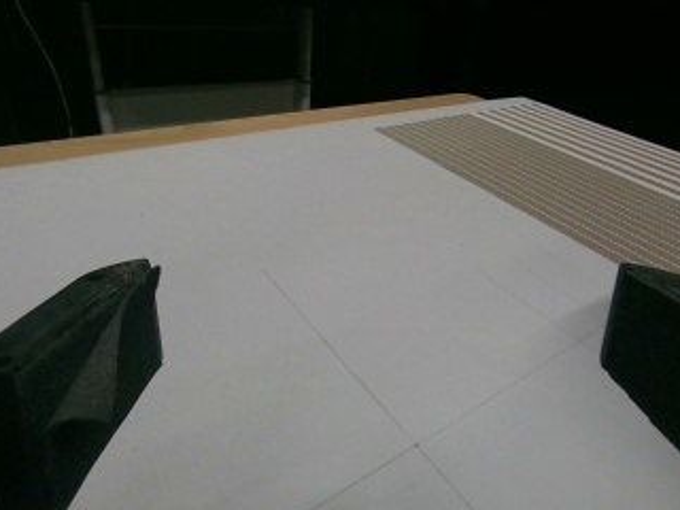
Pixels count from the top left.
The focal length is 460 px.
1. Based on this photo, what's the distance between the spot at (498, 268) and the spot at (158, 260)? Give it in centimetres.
21.3cm
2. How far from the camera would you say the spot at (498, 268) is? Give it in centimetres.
30.0cm
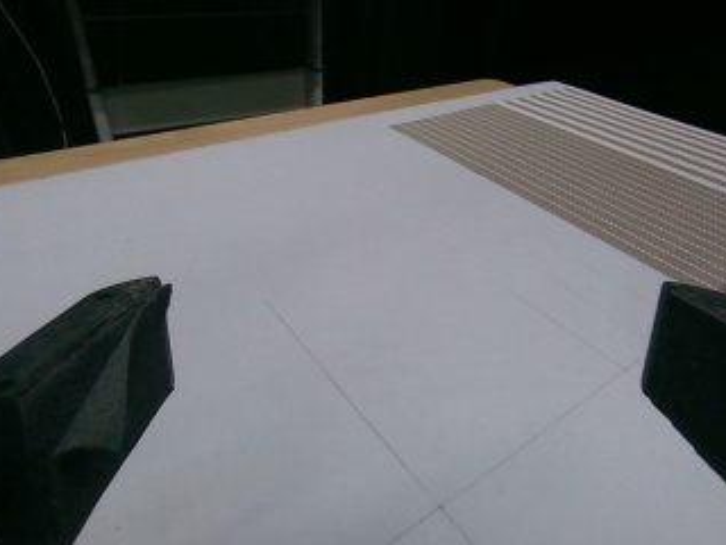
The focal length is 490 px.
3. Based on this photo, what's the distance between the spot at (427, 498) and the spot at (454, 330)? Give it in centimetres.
9.3cm
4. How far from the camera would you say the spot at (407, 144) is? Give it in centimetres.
44.0cm
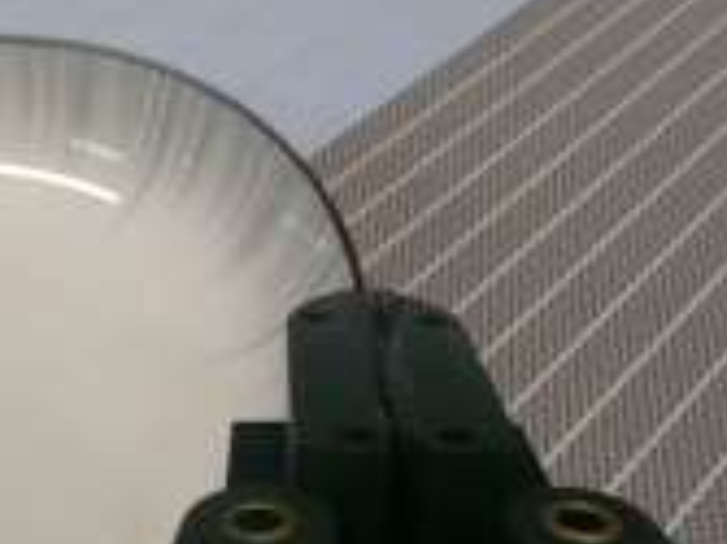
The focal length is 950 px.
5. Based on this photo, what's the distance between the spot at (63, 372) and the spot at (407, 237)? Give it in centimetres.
8.8cm
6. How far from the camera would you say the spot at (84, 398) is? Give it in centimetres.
18.7cm
